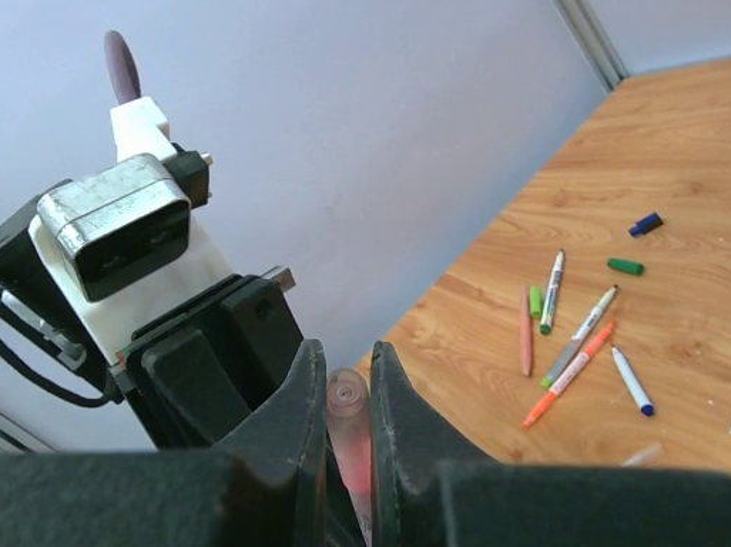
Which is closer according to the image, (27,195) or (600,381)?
(600,381)

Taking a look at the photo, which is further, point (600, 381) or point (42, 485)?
point (600, 381)

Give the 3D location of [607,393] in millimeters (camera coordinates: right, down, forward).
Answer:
(210, 105, 481)

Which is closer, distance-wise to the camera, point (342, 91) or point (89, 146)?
point (89, 146)

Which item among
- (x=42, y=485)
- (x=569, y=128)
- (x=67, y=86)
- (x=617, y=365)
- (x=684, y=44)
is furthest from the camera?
(x=569, y=128)

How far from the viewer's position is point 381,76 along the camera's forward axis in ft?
2.664

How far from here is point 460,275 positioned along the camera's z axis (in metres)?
0.796

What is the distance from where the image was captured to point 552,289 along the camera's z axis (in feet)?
2.039

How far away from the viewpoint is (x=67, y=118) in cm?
67.0

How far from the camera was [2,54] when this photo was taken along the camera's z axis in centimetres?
63.5

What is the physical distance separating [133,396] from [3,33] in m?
0.631

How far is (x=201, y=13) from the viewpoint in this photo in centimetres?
71.1

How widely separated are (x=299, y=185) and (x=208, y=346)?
24.38 inches

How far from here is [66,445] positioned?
732 millimetres

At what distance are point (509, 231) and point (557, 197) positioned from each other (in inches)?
3.14

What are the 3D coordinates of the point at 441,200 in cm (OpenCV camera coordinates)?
(11.9, -11.5, 87.9)

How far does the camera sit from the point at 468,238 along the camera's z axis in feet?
2.979

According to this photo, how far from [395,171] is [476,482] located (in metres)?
0.827

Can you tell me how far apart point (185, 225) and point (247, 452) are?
0.448ft

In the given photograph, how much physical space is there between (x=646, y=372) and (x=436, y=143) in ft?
1.640

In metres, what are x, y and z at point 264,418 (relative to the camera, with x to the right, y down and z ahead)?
(-0.017, 0.025, 0.094)

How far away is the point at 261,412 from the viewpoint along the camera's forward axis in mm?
95

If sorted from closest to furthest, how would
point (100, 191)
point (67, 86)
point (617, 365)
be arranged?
point (100, 191), point (617, 365), point (67, 86)
